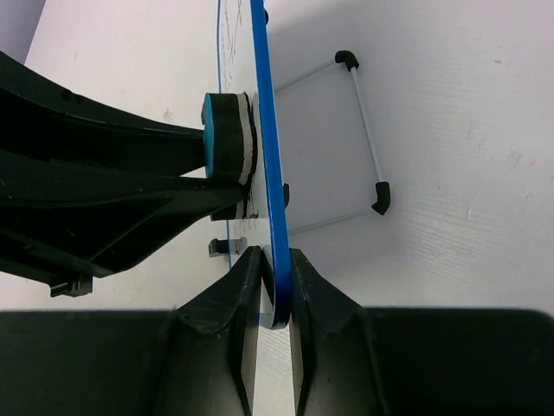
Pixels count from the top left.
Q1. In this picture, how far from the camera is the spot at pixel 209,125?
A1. 15 cm

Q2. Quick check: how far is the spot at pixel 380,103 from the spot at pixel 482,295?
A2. 17 cm

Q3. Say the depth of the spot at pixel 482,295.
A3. 23 cm

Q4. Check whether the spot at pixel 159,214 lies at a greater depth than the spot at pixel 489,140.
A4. no

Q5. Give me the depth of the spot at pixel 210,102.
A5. 15 cm

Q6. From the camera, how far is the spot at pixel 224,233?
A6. 35 cm

